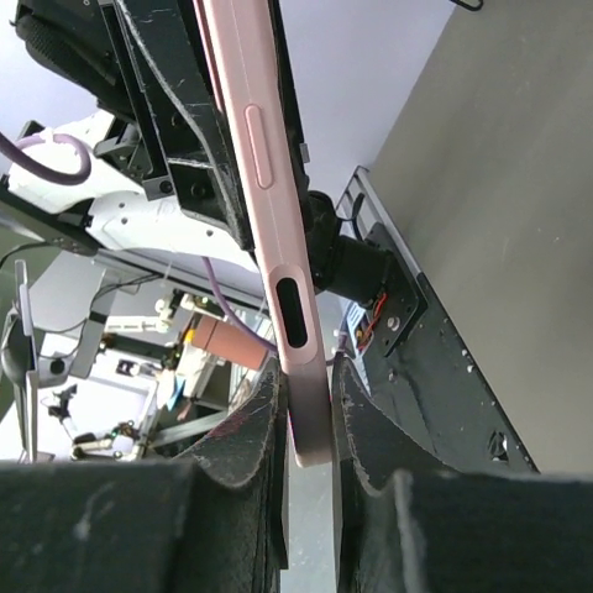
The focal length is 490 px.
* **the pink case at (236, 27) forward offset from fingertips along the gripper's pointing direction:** 2.2 cm
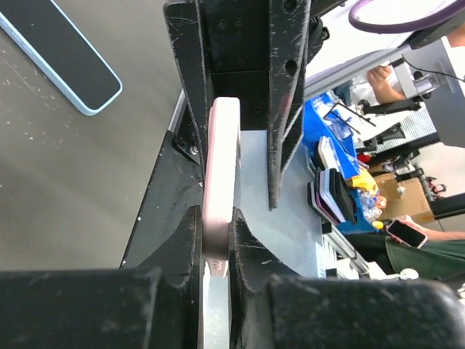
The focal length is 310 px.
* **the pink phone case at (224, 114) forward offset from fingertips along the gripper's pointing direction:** 2.5 cm
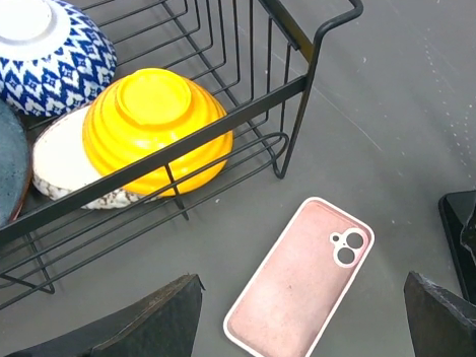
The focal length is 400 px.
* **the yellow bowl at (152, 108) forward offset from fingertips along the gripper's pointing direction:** 18.8 cm
